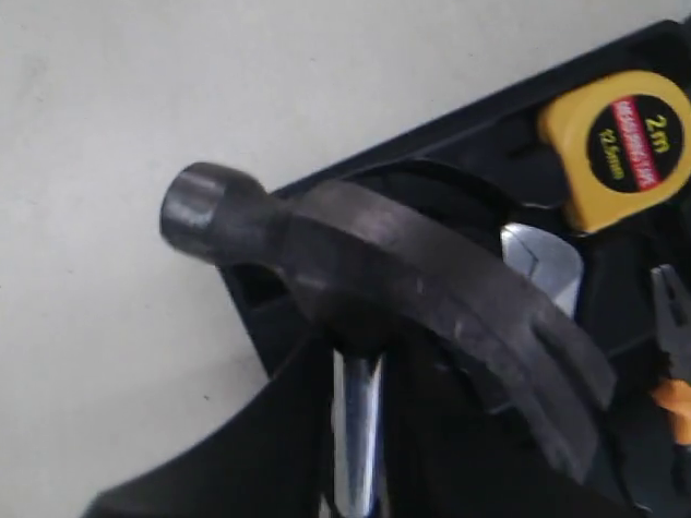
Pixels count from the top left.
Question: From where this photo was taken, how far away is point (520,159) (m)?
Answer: 0.221 meters or so.

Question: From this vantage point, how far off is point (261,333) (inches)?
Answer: Roughly 8.6 inches from the viewpoint.

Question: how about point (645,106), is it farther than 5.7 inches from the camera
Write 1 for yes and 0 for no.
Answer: 1

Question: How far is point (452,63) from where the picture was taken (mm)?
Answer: Point (452,63) sits about 241 millimeters away.

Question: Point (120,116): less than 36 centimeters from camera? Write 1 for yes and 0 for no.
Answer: 1

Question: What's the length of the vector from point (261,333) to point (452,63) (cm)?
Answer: 14.6 centimeters

